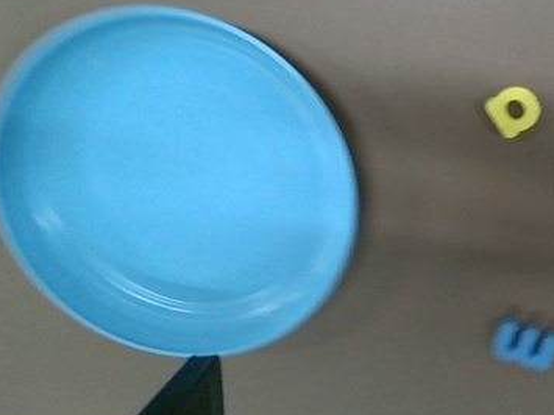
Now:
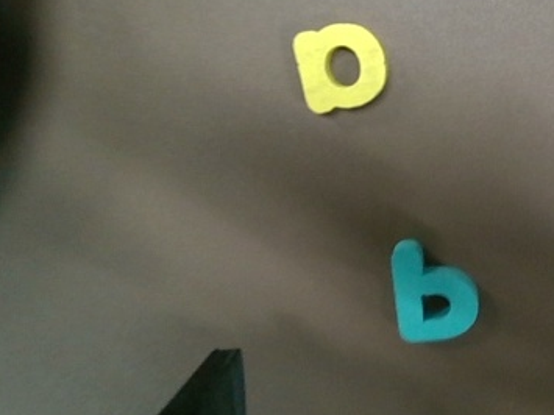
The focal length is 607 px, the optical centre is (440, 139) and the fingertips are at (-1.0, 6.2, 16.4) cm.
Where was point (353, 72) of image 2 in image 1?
[521, 111]
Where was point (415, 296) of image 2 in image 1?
out of view
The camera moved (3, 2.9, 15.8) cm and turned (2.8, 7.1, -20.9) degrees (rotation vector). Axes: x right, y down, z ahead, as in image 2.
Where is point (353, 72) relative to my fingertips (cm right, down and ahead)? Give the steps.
In image 1: (521, 111)
Lens distortion: small
Corrected for the turn = (521, 111) rotated by (-2.8, -7.1, 20.9) degrees = (446, 157)
Shift in x = 446 - 353 = 93 px
Pixels from centre = 446 - 440 = 6 px
Depth = (focal length * move right - pixels from centre * move ahead) / shift = (607 * 3 - 6 * 15.8) / 93 = (1821 - 94.8) / 93 = 1726.2 / 93 = 18.6 cm
Right of the camera = (x - centre x) * depth / focal length = (353 - 440) * 18.6 / 607 = -2.7 cm
Down from the camera = (y - centre y) * depth / focal length = (72 - 139) * 18.6 / 607 = -2.1 cm
From the fingertips = (right, down, depth) - fingertips = (-2.7, -2.1, 18.6) - (-1.0, 6.2, 16.4) = (-1.7, -8.3, 2.2) cm
Is that point where the fingertips would close? no
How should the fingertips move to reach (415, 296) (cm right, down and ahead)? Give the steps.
In image 1: out of view, so can't triangulate
Depth ≈ 19.0 cm
Right of the camera = (x - centre x) * depth / focal length = (415 - 440) * 19.0 / 607 = -0.8 cm
Down from the camera = (y - centre y) * depth / focal length = (296 - 139) * 19.0 / 607 = 4.9 cm
From the fingertips = (right, down, depth) - fingertips = (-0.8, 4.9, 19.0) - (-1.0, 6.2, 16.4) = (0.2, -1.3, 2.6) cm
Is that point where the fingertips would close? no
